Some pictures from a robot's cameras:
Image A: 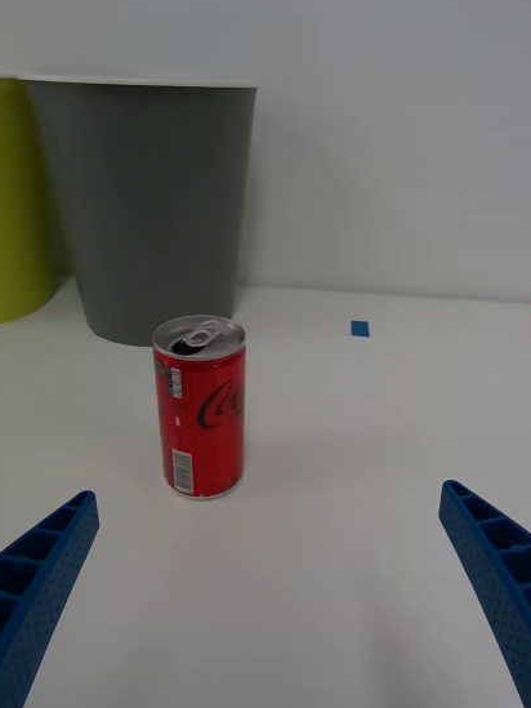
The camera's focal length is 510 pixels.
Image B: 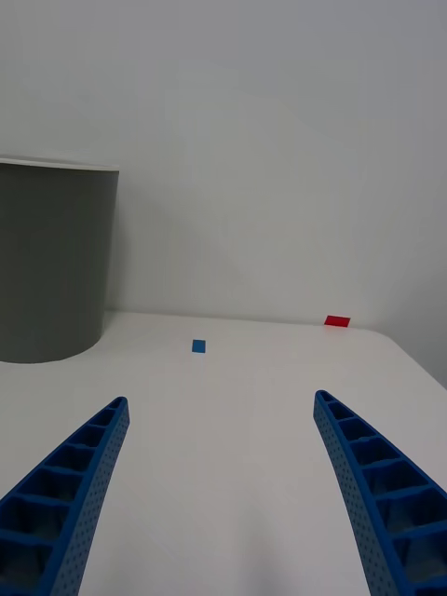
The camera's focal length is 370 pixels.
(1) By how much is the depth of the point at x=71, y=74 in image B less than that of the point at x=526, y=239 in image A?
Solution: 4.5 inches.
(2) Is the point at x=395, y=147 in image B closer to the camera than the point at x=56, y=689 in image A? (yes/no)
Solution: No.
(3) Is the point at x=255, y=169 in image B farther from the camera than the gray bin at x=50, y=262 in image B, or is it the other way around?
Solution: The point at x=255, y=169 in image B.
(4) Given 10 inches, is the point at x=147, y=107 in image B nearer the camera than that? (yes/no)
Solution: No.
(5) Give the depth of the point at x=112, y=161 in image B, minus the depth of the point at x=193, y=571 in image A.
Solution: 10.2 inches.
